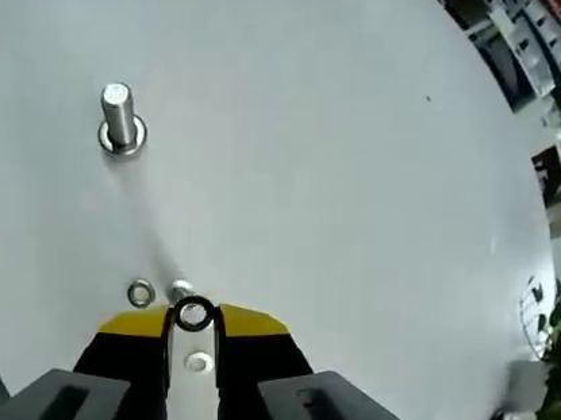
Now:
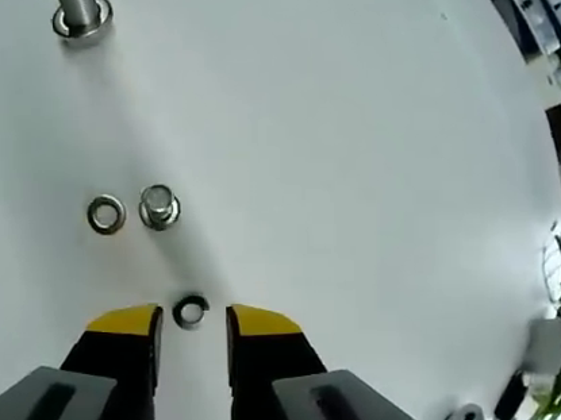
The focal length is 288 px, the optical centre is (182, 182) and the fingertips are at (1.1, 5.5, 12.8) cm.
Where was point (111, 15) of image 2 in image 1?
[146, 134]
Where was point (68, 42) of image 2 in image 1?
[110, 154]
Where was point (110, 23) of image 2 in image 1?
[145, 141]
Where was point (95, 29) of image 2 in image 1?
[133, 148]
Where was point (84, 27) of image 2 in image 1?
[124, 146]
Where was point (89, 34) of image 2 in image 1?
[129, 153]
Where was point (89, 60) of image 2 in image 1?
[128, 172]
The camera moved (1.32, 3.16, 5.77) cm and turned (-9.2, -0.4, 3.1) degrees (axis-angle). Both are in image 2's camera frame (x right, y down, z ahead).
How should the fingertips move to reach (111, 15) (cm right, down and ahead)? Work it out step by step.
Match in image 1: (146, 134)
Lens distortion: too large to triangulate
Estimated depth: about 14.1 cm
Right of the camera: about -4.1 cm
Down from the camera: about -9.6 cm
Offset = (right, down, depth) - fingertips = (-4.1, -9.6, 14.1) - (1.1, 5.5, 12.8) = (-5.2, -15.1, 1.3) cm
Would closing now pinch that exact spot? no
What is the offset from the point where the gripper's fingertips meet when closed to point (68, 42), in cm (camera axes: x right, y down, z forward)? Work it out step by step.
Match in image 1: (110, 154)
Lens distortion: too large to triangulate
Estimated depth: about 14.9 cm
Right of the camera: about -6.9 cm
Down from the camera: about -8.5 cm
Offset = (right, down, depth) - fingertips = (-6.9, -8.5, 14.9) - (1.1, 5.5, 12.8) = (-8.0, -14.0, 2.1) cm
Would closing now pinch that exact spot? no
